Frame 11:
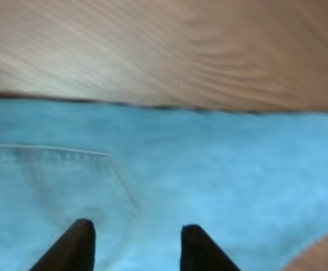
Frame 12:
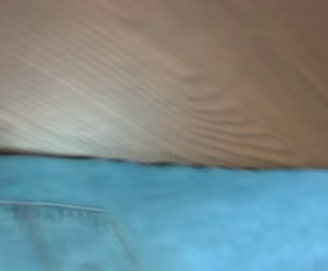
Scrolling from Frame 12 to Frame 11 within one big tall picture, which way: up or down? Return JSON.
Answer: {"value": "down"}
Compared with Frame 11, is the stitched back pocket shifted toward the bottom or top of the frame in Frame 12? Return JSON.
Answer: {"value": "bottom"}
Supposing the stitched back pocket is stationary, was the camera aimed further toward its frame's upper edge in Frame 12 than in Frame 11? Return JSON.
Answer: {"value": "yes"}
